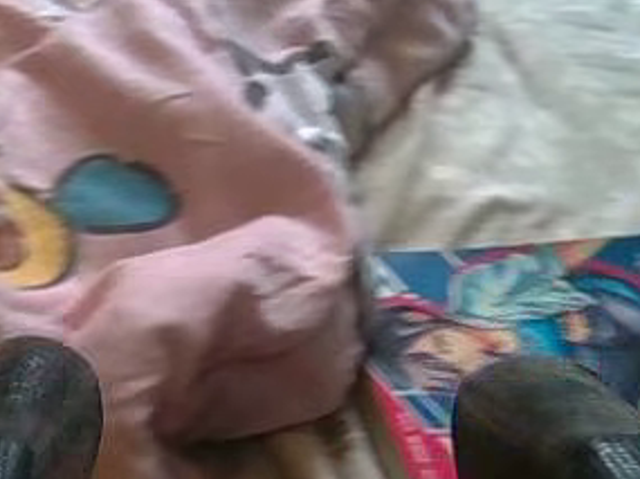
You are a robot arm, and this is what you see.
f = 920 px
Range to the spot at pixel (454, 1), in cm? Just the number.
56.6

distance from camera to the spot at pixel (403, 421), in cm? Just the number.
33.7

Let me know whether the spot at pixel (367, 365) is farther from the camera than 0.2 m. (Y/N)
Y

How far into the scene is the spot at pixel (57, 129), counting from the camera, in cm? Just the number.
35.5

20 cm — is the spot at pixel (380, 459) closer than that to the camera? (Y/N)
N

